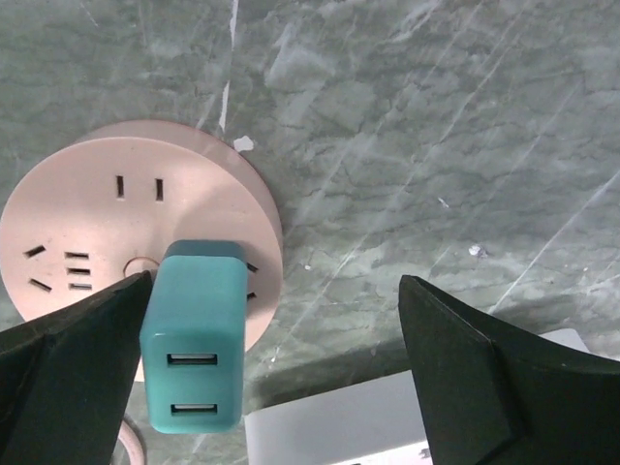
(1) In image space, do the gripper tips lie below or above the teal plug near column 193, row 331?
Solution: Above
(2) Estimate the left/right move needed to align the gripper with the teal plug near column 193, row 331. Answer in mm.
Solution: Left 21 mm
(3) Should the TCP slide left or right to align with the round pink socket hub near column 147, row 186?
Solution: Left
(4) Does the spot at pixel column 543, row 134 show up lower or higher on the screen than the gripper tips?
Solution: Higher
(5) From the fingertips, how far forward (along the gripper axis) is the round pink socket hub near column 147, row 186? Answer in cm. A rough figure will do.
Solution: 2 cm
